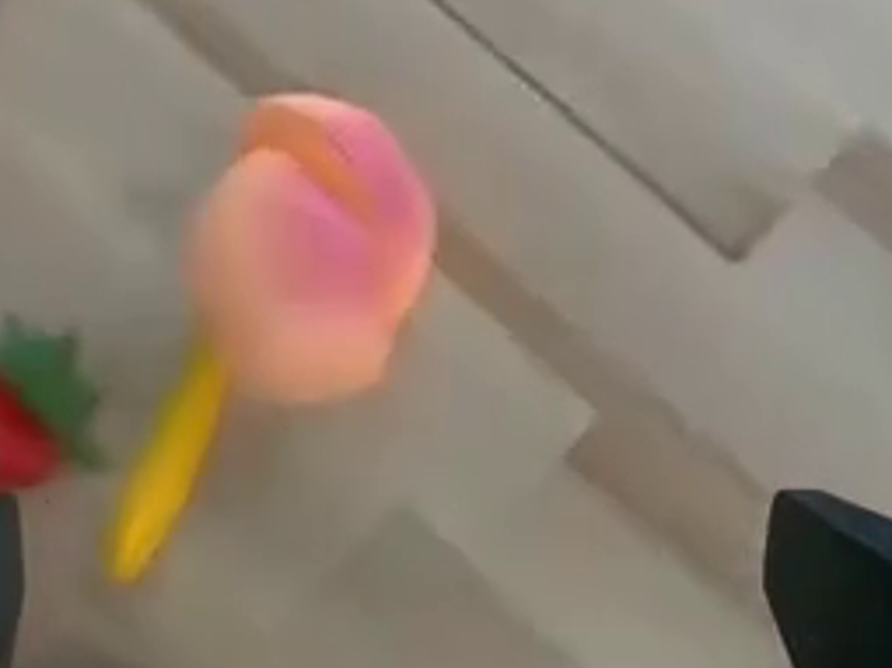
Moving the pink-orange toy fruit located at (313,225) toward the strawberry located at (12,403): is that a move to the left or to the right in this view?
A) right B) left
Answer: B)
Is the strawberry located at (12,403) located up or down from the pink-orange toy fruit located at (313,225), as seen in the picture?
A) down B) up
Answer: A)
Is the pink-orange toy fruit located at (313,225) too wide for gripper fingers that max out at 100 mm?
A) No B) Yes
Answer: A)
